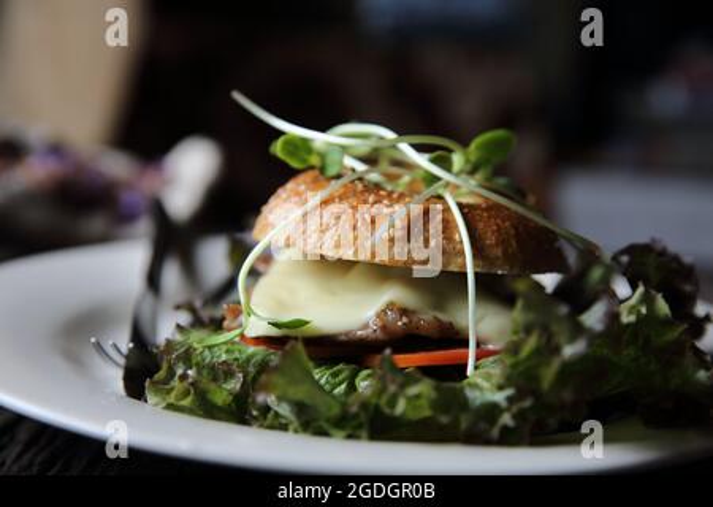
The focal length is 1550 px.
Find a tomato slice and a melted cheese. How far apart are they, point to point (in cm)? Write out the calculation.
Tomato slice: pixel (431, 357), depth ≈ 50.3 cm
Melted cheese: pixel (366, 298), depth ≈ 52.3 cm
Gap across the image ≈ 2.8 cm
Depth gap = 52.3 − 50.3 = 2.0 cm
Straight-line distance = √(gap across the image² + depth gap²) = √(2.8² + 2.0²) = 3.4 cm
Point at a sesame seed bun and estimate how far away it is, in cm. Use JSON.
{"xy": [374, 208], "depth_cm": 51.0}
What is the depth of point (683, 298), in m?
0.577
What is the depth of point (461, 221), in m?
0.501
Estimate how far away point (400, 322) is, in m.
0.511
